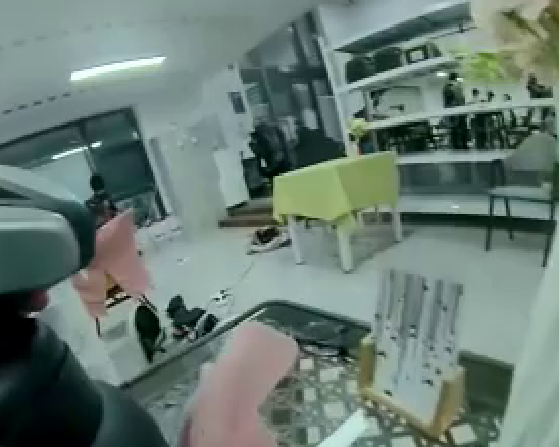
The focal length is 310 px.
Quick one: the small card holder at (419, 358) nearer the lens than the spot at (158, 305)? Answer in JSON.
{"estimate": true}
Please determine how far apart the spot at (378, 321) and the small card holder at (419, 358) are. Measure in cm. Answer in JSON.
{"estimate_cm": 5.3}
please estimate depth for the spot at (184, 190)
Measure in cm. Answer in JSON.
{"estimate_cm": 513.7}
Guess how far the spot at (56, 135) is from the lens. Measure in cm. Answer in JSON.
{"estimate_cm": 431.9}
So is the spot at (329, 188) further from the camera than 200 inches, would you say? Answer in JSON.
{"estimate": false}
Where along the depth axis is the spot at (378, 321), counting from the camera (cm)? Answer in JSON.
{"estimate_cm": 29.6}
